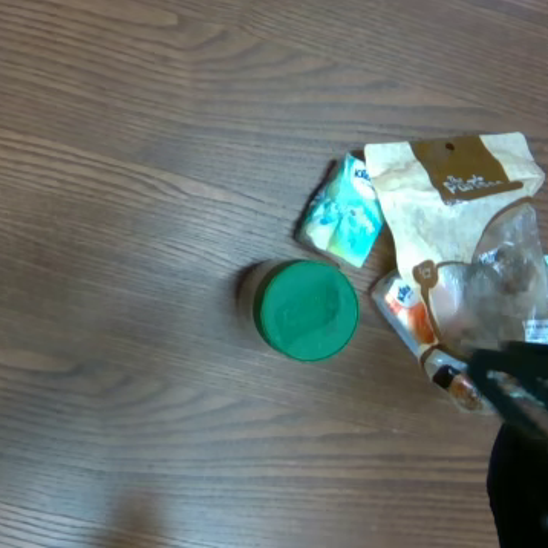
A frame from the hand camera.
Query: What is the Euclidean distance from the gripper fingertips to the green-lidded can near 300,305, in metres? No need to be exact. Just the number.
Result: 0.23
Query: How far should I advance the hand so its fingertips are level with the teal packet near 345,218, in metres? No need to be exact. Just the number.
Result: 0.28
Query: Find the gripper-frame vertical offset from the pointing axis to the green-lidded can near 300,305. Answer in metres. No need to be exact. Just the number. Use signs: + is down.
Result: 0.08
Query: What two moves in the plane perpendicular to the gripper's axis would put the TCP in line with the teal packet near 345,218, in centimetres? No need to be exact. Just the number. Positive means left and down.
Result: -11, 5
